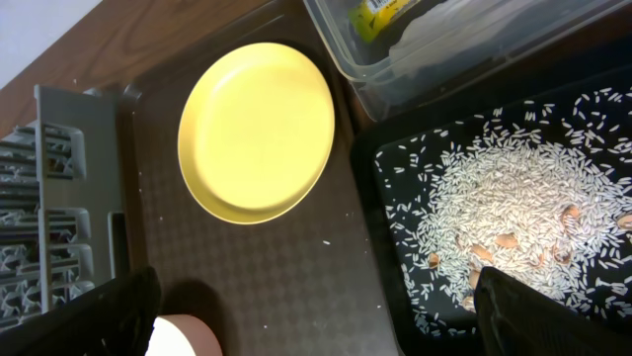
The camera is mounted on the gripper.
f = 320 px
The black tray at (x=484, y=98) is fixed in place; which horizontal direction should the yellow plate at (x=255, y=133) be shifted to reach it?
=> right
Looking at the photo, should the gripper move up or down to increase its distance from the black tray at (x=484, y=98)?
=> down
